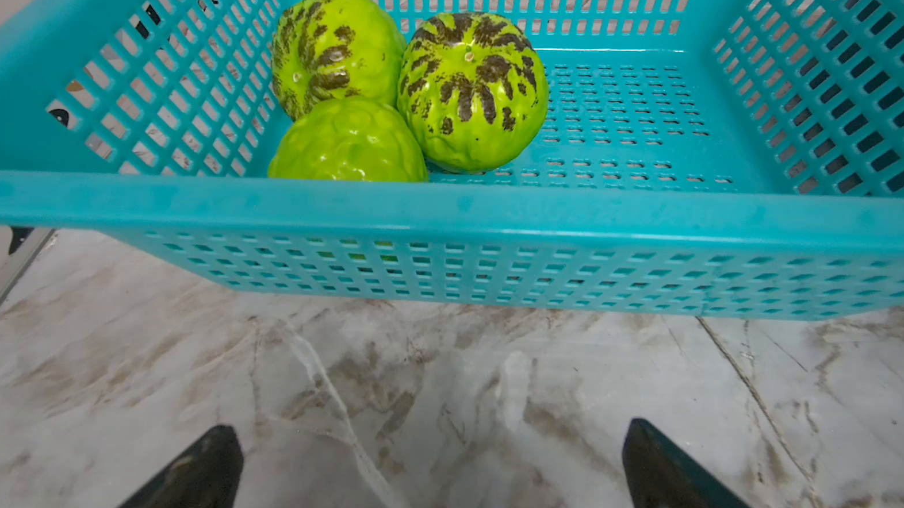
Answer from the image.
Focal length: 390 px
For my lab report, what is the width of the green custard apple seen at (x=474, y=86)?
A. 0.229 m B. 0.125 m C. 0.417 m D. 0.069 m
D
